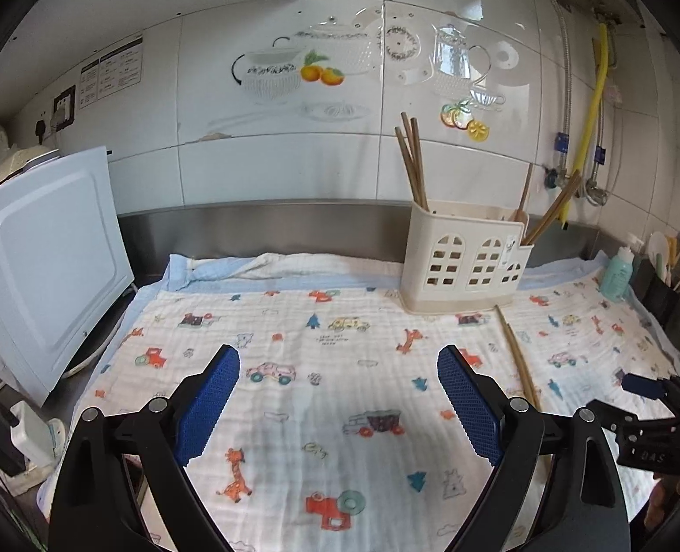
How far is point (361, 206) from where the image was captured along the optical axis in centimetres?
41.3

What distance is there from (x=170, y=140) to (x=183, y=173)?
6.4cm

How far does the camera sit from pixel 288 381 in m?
0.256

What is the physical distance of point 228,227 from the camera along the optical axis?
0.411 meters

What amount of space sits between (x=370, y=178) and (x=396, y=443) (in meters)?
0.371

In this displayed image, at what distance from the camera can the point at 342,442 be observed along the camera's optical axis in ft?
0.660

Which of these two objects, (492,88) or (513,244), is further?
(492,88)

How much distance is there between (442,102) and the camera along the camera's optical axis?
1.161 feet

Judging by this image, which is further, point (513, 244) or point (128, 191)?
point (128, 191)

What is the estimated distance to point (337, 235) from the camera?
43.4 cm

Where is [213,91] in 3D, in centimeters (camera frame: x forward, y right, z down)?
(31.6, -19.4, -28.5)

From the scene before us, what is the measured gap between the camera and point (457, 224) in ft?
0.953

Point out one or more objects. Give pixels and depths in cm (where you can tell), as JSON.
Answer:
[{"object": "notice sheet", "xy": [111, 72]}, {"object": "cloth", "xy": [335, 336], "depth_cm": 31.7}]

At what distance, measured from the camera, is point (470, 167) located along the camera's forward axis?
0.414 metres

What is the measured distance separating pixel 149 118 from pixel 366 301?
47.0 centimetres

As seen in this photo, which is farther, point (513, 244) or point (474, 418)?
point (513, 244)

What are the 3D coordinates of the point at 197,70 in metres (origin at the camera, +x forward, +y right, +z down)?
(0.291, -0.224, -0.322)

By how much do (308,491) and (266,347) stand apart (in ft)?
0.558
